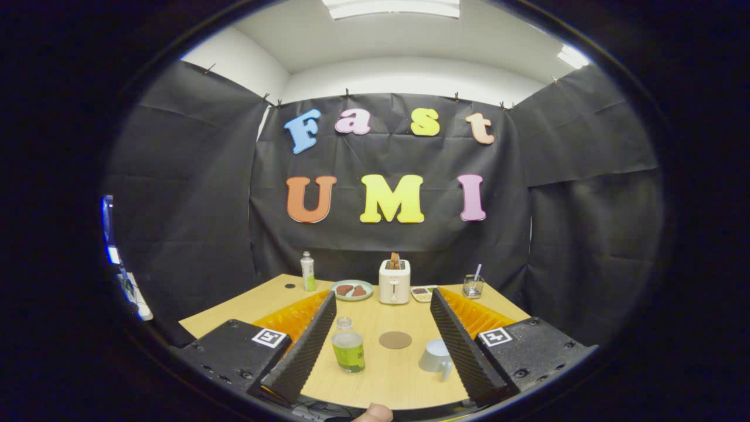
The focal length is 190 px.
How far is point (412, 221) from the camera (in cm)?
100.8
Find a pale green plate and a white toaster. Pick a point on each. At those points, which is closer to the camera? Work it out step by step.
Pale green plate: at (351, 290), depth ~ 78.5 cm
White toaster: at (394, 282), depth ~ 68.4 cm
Depths: 68.4 < 78.5
Closer to the camera: white toaster
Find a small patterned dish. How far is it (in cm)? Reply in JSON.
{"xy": [423, 293], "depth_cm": 76.7}
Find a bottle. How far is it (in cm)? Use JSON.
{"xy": [348, 344], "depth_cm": 25.7}
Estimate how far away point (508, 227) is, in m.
0.944
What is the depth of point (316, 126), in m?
1.121
